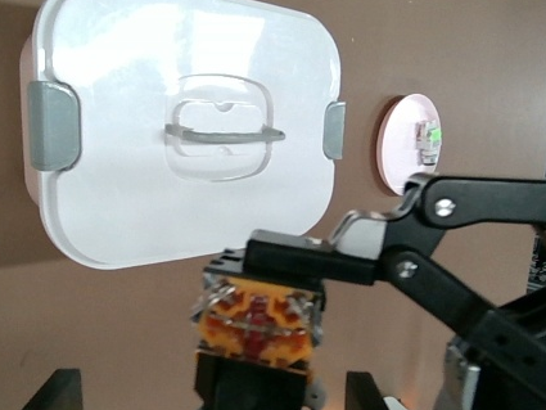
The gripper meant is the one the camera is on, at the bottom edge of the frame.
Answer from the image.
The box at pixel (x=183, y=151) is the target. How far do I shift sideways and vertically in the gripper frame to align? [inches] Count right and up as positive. [-1.8, 3.7]
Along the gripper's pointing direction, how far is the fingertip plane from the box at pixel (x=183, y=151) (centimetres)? 29.0
